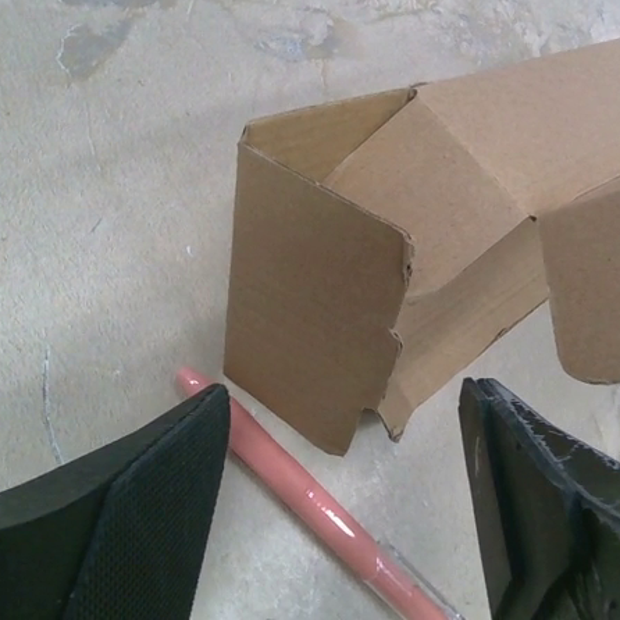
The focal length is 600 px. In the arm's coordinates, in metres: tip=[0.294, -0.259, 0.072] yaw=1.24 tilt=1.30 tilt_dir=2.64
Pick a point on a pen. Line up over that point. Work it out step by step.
Pen: at (288, 480)
Going straight down, the gripper lands at: (262, 427)
Gap right in the image ≈ 0.007 m
Gap up in the image ≈ -0.017 m
Image right, in the arm's axes = (cos(yaw), sin(yaw)) = (cos(1.24), sin(1.24)) = (0.325, 0.946)
Image up, in the arm's axes = (-sin(yaw), cos(yaw)) = (-0.946, 0.325)
Move = gap right × image right + gap up × image up = 0.007 × (0.325, 0.946) + (-0.017) × (-0.946, 0.325) = (0.018, 0.001) m
Goal = tip + move = (0.294, -0.259) + (0.018, 0.001) = (0.312, -0.258) m
Distance to move = √(0.018² + 0.001²) = 0.018 m
Lined up before moving (within 0.02 m)? 0.018 < 0.02, so yes
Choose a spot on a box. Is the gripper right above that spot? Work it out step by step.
Box: at (570, 178)
Going straight down, the gripper lands at: (262, 427)
Gap right in the image ≈ 0.048 m
Gap up in the image ≈ 0.059 m
Image right, in the arm's axes = (cos(yaw), sin(yaw)) = (cos(1.24), sin(1.24)) = (0.325, 0.946)
Image up, in the arm's axes = (-sin(yaw), cos(yaw)) = (-0.946, 0.325)
Move = gap right × image right + gap up × image up = 0.048 × (0.325, 0.946) + 0.059 × (-0.946, 0.325) = (-0.040, 0.065) m
Goal = tip + move = (0.294, -0.259) + (-0.040, 0.065) = (0.254, -0.194) m
Distance to move = √((-0.040)² + 0.065²) = 0.076 m
Lined up (within 0.02 m)? 0.076 ≥ 0.02, so no
